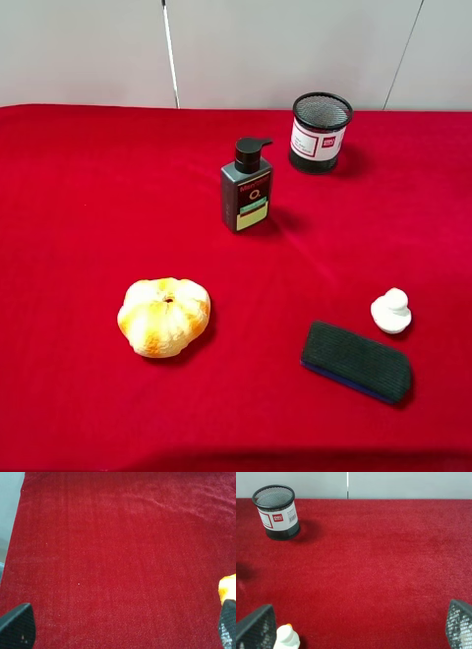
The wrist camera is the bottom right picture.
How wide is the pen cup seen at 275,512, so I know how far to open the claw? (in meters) 0.08 meters
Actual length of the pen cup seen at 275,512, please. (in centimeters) 13 centimeters
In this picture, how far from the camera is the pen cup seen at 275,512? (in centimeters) 48 centimeters
